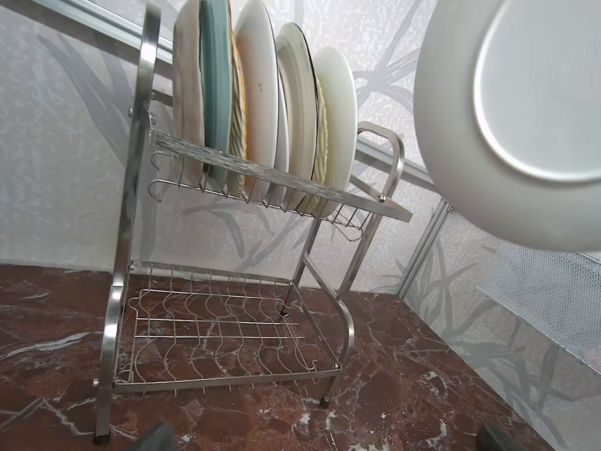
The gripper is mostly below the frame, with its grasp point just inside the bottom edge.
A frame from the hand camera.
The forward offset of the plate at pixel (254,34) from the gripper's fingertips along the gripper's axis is 11 inches.
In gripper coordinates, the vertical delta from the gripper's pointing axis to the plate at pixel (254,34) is 6 inches up.
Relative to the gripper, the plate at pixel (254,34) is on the left.
